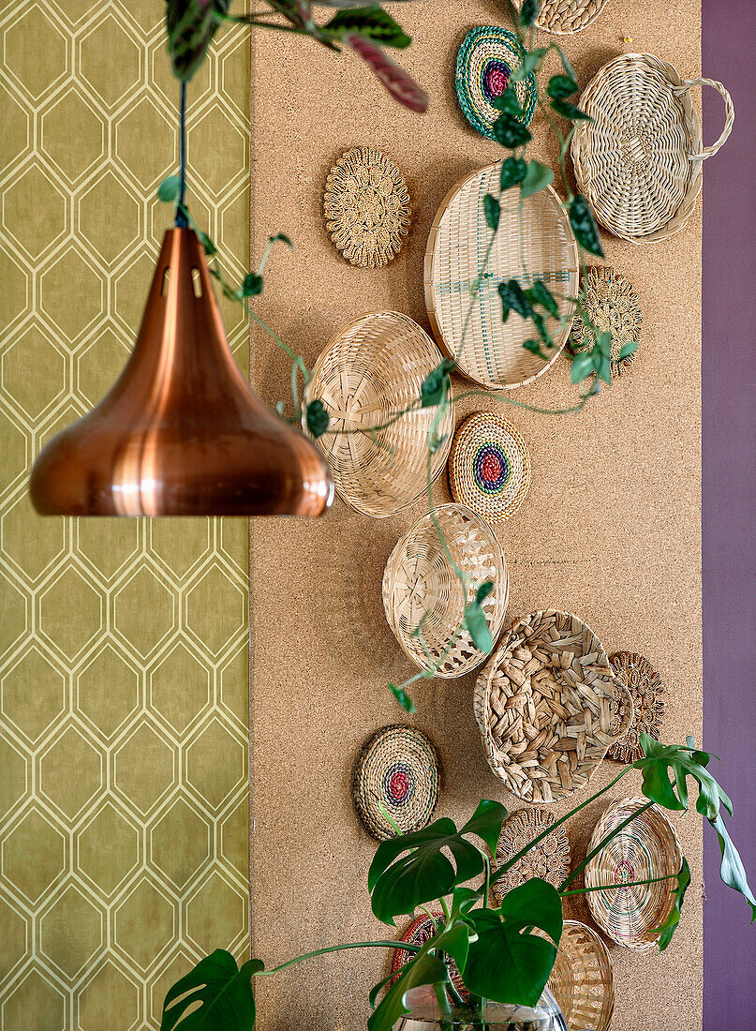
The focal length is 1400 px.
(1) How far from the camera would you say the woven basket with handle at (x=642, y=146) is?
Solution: 8.4 ft
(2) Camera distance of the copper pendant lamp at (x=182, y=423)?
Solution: 4.5 ft
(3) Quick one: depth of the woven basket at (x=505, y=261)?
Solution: 7.8 ft
